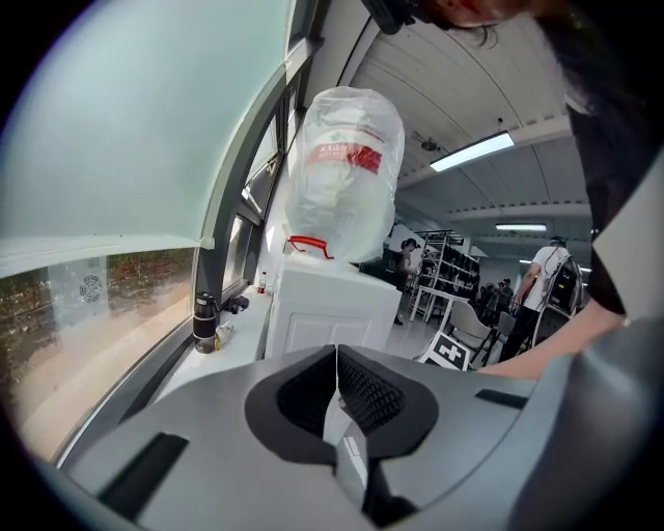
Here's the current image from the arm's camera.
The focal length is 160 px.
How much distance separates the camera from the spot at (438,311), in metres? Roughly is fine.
About 3.2 m.

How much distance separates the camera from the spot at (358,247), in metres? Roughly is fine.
About 0.4 m.

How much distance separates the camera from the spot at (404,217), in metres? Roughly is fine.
About 4.3 m.

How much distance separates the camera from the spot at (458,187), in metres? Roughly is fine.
About 2.4 m.

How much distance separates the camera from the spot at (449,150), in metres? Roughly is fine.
About 1.7 m.

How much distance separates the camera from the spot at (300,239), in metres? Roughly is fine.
About 0.3 m.

